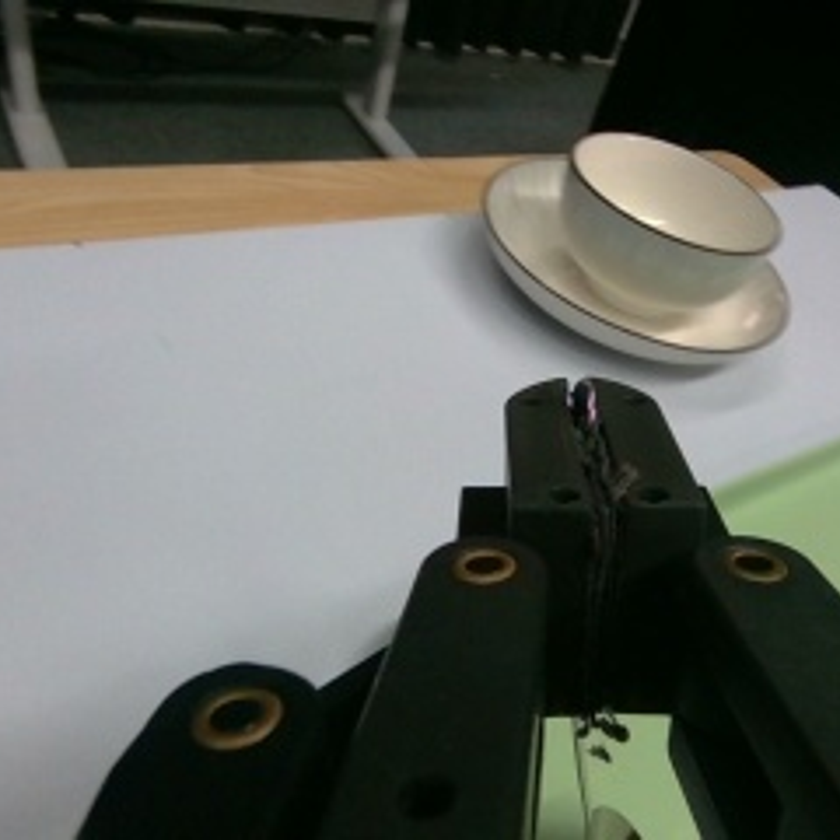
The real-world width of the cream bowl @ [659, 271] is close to 98 mm.
